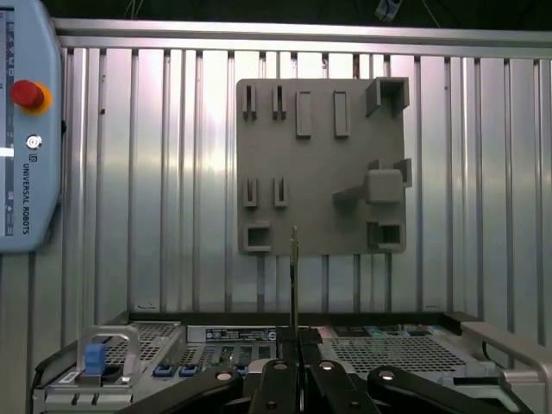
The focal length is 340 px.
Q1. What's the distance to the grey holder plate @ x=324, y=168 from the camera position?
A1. Approx. 0.419 m

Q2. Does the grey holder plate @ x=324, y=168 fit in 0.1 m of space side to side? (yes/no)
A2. No

